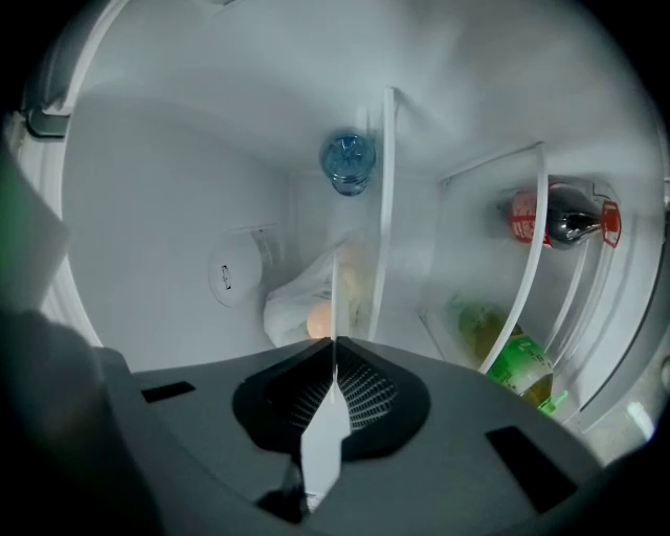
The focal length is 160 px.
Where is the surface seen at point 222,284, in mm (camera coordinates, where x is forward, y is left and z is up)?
(201, 164, -28)

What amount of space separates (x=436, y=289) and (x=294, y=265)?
420 millimetres

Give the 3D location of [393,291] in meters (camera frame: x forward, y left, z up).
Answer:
(0.448, -0.168, -0.079)

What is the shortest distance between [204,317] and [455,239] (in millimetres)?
551

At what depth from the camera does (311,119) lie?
0.153 m

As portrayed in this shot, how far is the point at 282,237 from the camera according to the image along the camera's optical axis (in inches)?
14.70

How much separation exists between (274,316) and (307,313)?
0.201ft

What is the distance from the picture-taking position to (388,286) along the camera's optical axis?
0.445 meters

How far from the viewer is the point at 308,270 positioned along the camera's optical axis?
352 millimetres

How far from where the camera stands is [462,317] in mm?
339

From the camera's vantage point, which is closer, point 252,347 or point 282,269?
point 252,347

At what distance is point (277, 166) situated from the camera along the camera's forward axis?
0.309 metres

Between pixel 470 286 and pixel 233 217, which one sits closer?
pixel 233 217

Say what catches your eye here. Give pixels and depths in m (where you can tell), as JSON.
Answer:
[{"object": "plate", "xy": [333, 293]}, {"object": "red-labelled bottle", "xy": [552, 222]}, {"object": "egg", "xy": [317, 320]}, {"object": "blue bottle cap", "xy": [347, 161], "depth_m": 0.177}, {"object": "white bag", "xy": [297, 305], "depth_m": 0.288}]

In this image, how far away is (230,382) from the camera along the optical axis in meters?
0.049

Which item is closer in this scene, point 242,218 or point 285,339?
point 242,218

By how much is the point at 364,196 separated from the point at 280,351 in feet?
1.268

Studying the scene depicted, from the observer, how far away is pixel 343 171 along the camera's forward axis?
0.593 ft
